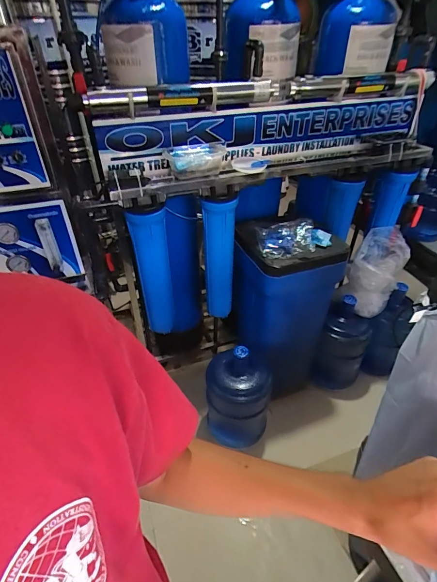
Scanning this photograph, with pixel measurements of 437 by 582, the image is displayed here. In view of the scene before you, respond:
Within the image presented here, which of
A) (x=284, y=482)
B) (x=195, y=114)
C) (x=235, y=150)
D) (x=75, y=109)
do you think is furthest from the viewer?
(x=75, y=109)

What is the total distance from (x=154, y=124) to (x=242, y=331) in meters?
0.850

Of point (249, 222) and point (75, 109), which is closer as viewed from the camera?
point (249, 222)

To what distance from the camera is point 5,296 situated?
0.194 meters

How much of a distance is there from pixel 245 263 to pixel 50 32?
3.849 feet

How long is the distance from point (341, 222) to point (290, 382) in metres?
0.768

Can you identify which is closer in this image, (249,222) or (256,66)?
(256,66)

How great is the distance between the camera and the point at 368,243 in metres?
1.375

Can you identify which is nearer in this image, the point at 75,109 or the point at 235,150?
the point at 235,150

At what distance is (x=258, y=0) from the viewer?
97.3cm

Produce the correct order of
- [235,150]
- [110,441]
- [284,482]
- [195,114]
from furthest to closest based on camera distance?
[235,150] > [195,114] > [284,482] > [110,441]

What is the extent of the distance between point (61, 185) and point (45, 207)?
0.269ft

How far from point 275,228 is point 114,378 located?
1047 mm

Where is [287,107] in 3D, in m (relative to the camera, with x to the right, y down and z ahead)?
(0.221, -0.592, 1.105)

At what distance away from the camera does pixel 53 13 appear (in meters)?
1.288

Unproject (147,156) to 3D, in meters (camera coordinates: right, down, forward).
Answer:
(-0.209, -0.398, 1.011)

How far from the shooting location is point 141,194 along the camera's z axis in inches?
38.33

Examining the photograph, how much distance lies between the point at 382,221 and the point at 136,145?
3.066ft

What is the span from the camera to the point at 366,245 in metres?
1.353

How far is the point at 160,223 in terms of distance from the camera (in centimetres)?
105.3

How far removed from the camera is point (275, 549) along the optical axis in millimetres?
1149

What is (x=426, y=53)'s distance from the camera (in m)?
1.065

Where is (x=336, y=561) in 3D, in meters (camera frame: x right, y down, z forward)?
(0.374, 0.858, 1.086)
